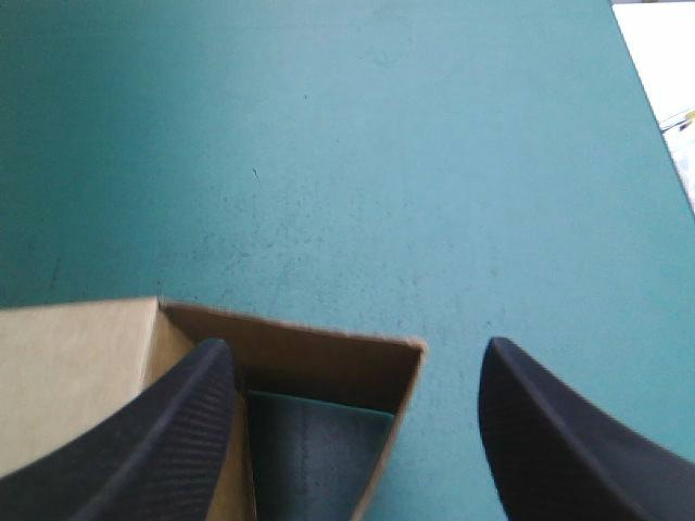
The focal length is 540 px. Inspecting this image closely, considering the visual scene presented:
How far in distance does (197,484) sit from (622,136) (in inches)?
18.60

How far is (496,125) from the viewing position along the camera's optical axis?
1.547ft

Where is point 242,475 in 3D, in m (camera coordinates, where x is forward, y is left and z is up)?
(0.324, 0.062, -0.144)

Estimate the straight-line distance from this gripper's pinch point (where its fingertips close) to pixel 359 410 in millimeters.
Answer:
263

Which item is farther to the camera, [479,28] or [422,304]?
[479,28]

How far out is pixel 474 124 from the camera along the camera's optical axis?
0.472m

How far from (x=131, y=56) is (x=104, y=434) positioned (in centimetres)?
49.4

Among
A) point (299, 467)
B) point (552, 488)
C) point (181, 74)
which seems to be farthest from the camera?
point (181, 74)

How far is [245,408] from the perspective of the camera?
0.362m

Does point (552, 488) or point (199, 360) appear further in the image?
point (199, 360)

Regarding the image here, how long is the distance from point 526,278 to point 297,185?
19.7 cm

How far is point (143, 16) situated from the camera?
0.525 m

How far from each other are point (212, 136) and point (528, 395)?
0.418 m

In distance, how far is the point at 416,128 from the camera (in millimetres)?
470

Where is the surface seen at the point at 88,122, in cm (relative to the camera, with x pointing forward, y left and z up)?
(47.2, 22.5, 9.9)

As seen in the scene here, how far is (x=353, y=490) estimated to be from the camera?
1.144 ft

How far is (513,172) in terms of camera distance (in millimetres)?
450

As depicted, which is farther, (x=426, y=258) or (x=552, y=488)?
(x=426, y=258)

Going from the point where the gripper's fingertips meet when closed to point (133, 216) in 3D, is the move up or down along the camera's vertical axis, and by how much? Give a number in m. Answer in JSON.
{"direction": "up", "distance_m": 0.047}

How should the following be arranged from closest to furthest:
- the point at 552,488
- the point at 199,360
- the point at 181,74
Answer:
the point at 552,488, the point at 199,360, the point at 181,74

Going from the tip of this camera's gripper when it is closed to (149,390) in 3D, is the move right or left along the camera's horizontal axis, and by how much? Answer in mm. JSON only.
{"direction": "left", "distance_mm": 36}

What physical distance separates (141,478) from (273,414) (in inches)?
12.18

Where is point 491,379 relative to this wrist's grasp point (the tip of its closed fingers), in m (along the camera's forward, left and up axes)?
(-0.012, -0.028, 0.003)

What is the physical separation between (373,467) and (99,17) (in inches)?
18.74

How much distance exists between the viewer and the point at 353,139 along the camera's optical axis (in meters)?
0.466

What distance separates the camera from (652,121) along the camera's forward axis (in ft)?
1.557

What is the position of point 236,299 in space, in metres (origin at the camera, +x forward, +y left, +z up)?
(0.404, 0.083, -0.048)
